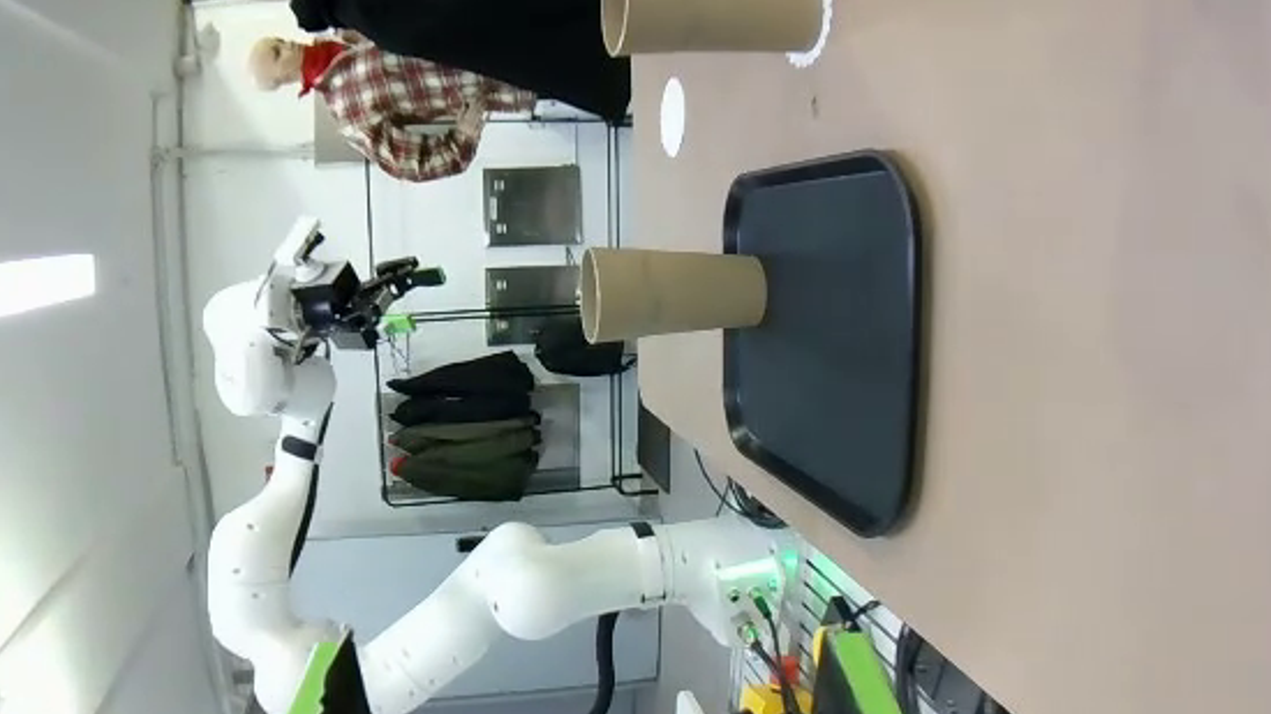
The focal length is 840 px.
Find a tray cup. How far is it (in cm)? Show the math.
Location: (673, 294)
Edge pixels: (672, 253), (672, 333)
Size in the image = 333 - 253 = 80 px
Real size ≈ 6.9 cm
Depth = focal length × real size / size in the image = 840 × 6.9 / 80 = 72.5 cm
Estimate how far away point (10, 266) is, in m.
2.51
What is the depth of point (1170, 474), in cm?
30.8
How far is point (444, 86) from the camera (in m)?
2.21
